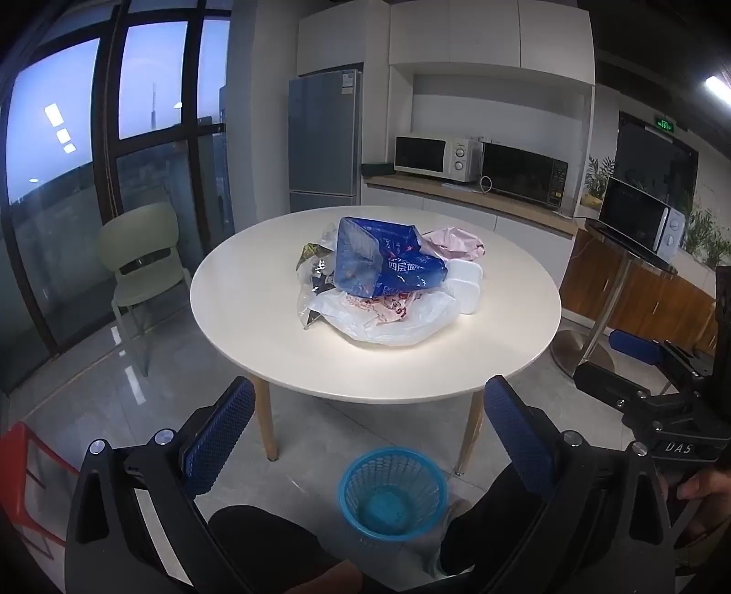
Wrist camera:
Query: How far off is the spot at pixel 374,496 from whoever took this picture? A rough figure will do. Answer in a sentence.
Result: The depth of the spot at pixel 374,496 is 0.76 meters.
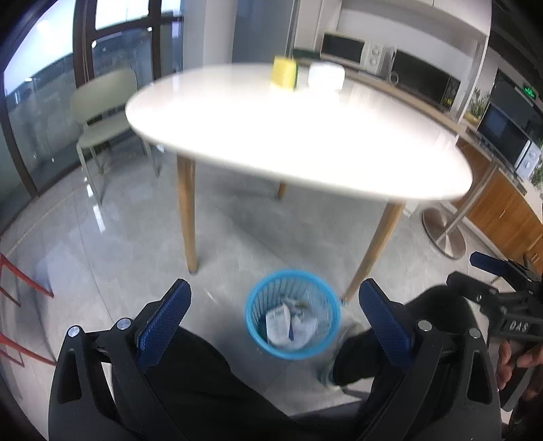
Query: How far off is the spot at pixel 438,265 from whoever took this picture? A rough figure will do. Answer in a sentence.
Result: The depth of the spot at pixel 438,265 is 1.01 meters.
